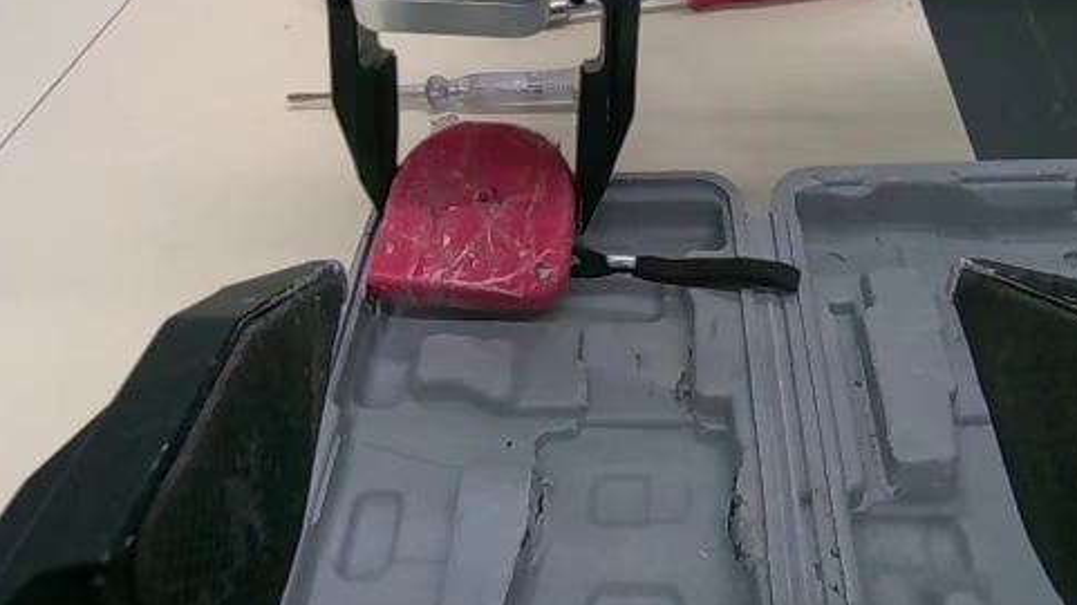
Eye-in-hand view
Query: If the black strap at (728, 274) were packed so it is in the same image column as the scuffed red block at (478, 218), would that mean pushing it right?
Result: no
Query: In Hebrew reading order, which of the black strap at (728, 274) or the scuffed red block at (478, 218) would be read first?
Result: the black strap
